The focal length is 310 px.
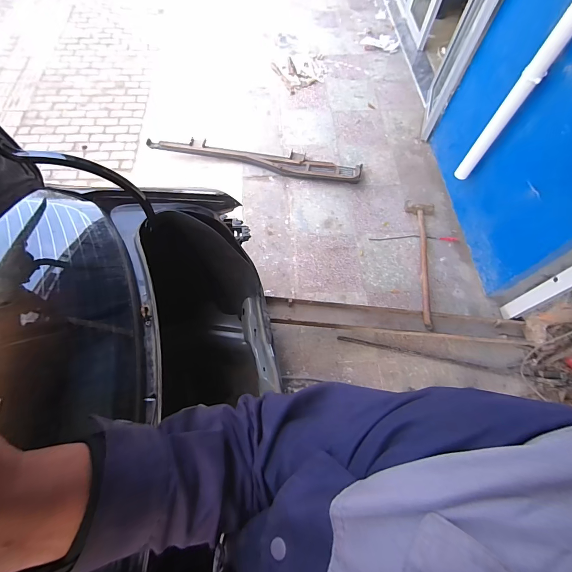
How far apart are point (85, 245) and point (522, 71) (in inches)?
75.78

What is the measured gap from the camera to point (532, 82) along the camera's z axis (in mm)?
1398

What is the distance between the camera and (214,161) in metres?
2.27

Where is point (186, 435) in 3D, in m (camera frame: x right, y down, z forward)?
(-0.083, 0.124, 0.259)

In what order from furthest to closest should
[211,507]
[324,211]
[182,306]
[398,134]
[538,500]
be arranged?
1. [398,134]
2. [324,211]
3. [182,306]
4. [211,507]
5. [538,500]

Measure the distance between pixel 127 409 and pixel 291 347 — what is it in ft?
3.43

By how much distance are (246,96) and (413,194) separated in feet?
5.06

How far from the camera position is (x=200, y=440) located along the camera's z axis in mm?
262

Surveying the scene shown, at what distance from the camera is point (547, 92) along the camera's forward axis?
136.0cm

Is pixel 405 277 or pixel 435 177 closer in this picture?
pixel 405 277

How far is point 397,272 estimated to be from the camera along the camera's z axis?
5.934ft

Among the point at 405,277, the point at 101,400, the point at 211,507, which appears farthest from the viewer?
the point at 405,277

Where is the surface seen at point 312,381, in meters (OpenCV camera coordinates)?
(0.134, 0.478, 1.558)

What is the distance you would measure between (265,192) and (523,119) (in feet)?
4.59

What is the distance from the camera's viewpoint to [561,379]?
1.56 metres

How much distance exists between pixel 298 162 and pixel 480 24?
4.037ft

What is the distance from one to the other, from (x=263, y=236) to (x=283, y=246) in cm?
14.4

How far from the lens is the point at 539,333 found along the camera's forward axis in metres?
1.61

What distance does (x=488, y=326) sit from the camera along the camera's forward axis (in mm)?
1611

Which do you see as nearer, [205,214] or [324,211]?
[205,214]

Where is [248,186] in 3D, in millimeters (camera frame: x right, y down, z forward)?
(-255, -671, 2107)

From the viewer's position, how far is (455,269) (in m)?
1.84

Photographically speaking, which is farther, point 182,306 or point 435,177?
point 435,177
